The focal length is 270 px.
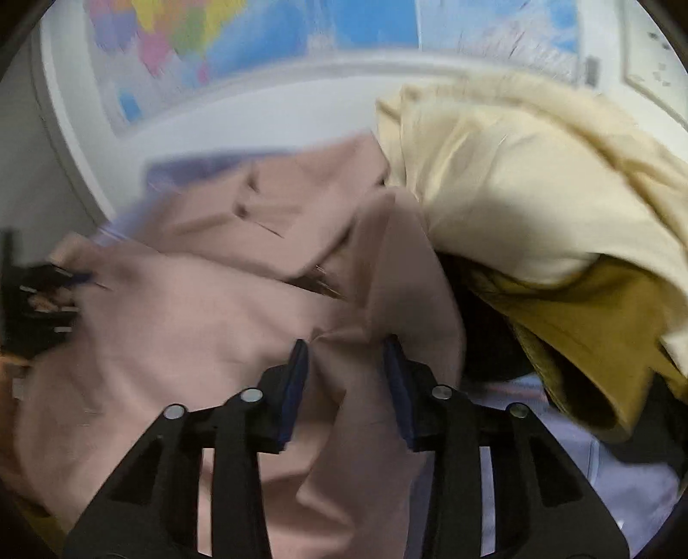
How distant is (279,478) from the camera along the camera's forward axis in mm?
96

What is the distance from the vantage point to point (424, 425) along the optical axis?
0.218 ft

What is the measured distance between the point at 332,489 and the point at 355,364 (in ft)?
0.180

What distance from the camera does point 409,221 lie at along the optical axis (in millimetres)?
117

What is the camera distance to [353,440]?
0.088 m

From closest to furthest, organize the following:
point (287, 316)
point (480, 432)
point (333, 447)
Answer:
point (480, 432) → point (333, 447) → point (287, 316)

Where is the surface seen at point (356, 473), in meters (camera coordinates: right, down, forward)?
(0.004, 0.072, 0.080)

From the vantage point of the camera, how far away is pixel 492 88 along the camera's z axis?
0.423 feet

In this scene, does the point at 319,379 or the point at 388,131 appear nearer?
the point at 319,379

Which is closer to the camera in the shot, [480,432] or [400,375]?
[480,432]

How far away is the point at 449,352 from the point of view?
0.362 feet

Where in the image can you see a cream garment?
(516, 194)

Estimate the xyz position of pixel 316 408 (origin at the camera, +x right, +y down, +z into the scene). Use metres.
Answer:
(-0.013, 0.057, 0.109)

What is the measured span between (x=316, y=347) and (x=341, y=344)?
1.2 cm

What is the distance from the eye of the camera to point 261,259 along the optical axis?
18.7 centimetres

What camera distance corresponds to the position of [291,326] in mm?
143

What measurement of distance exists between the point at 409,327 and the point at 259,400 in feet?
0.230
